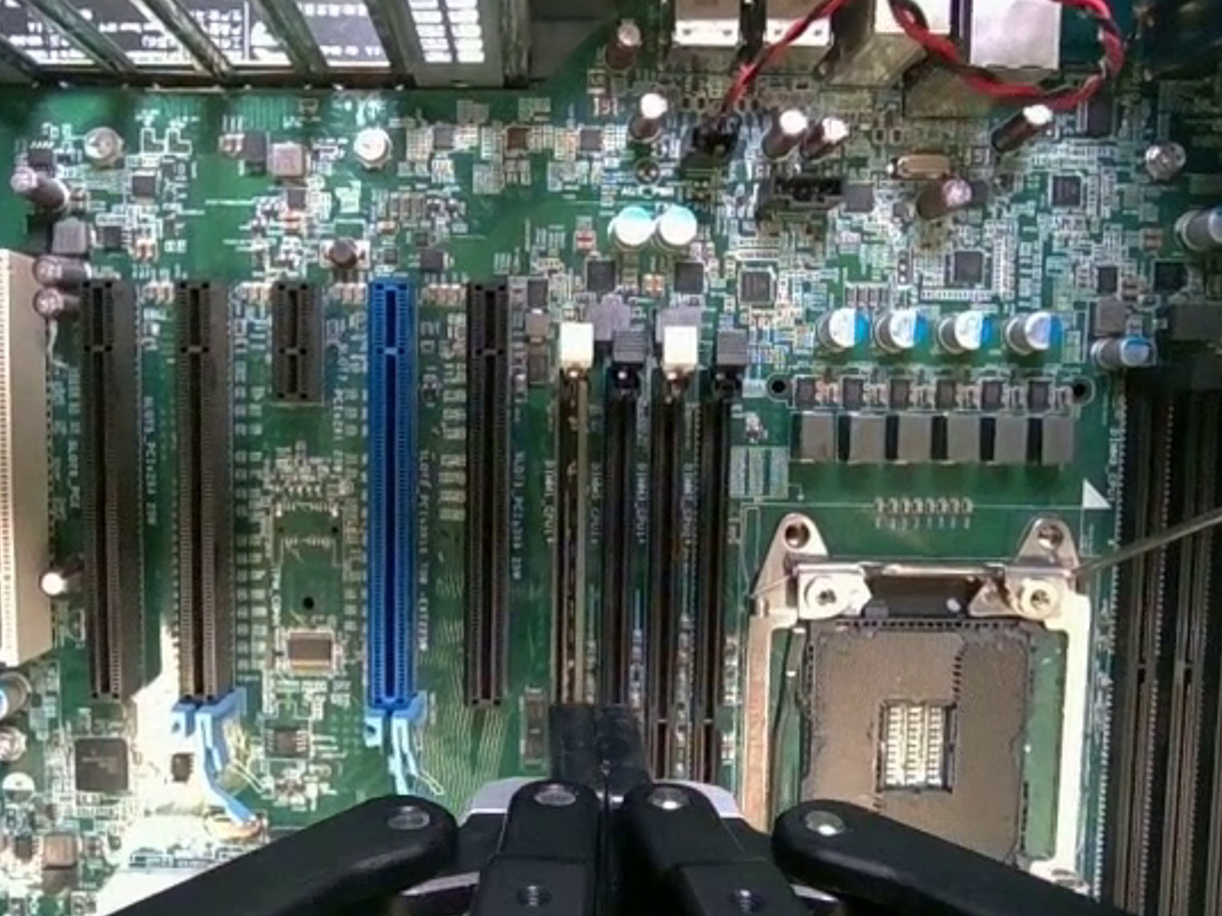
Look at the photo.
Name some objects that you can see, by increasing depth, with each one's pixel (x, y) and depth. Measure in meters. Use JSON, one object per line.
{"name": "white plastic connector", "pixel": [679, 352], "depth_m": 0.175}
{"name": "white plastic connector", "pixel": [574, 339], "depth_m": 0.182}
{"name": "black memory slot", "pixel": [722, 387], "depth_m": 0.182}
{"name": "black expansion slot", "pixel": [298, 350], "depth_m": 0.185}
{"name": "blue expansion slot", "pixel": [391, 304], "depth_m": 0.186}
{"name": "black memory slot", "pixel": [487, 355], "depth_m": 0.186}
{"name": "black expansion slot", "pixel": [110, 403], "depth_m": 0.187}
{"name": "black memory slot", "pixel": [670, 396], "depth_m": 0.189}
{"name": "black memory slot", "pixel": [204, 494], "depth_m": 0.189}
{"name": "black expansion slot", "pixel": [572, 455], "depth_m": 0.191}
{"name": "black memory slot", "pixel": [615, 592], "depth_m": 0.194}

